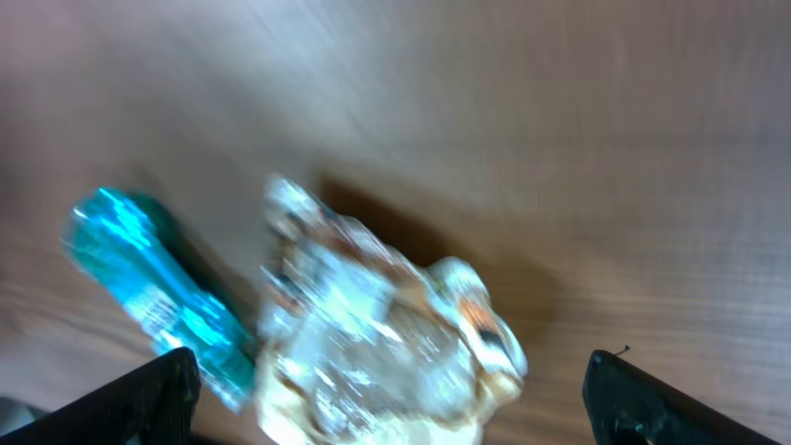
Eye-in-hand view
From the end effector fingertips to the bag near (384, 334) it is 4.2 inches.
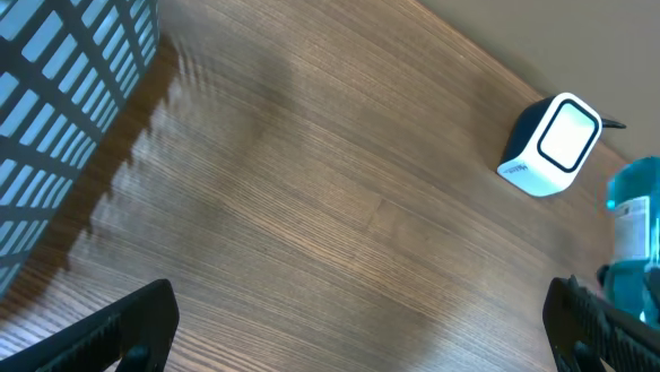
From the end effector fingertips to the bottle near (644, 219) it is 12.8 inches.
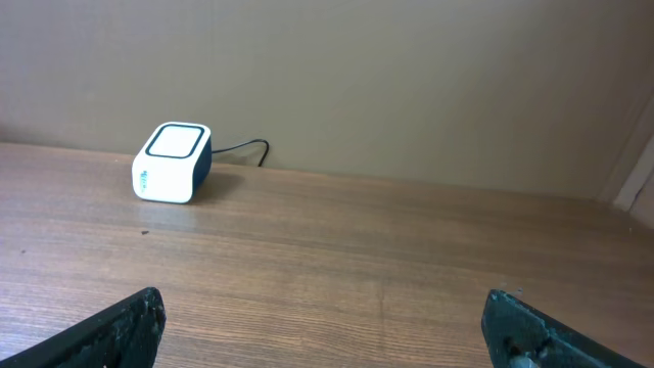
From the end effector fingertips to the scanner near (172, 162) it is 17.4 inches.
